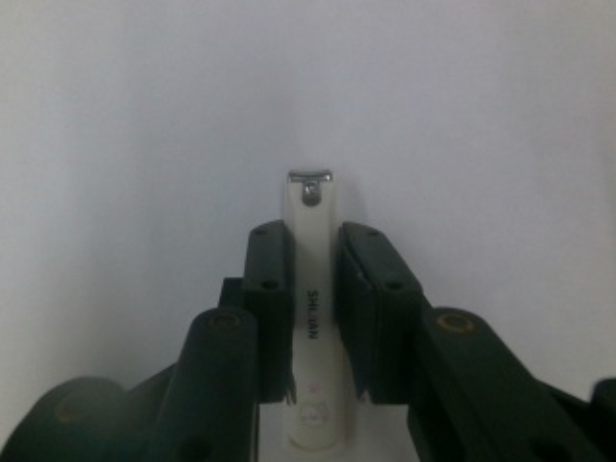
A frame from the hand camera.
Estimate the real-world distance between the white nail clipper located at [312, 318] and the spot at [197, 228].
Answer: 4 cm
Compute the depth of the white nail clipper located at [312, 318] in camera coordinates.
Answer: 9 cm
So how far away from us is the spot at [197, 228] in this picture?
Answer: 11 cm
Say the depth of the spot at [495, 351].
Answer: 6 cm
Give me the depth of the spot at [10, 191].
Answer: 11 cm
